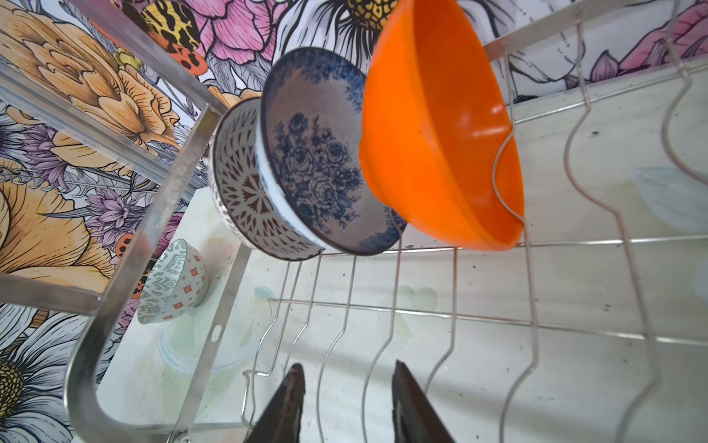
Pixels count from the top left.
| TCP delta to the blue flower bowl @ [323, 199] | Left: 1.6cm, up: 2.6cm and forward: 11.5cm. |
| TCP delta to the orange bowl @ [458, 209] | Right: 3.9cm, up: 5.7cm and forward: 1.6cm. |
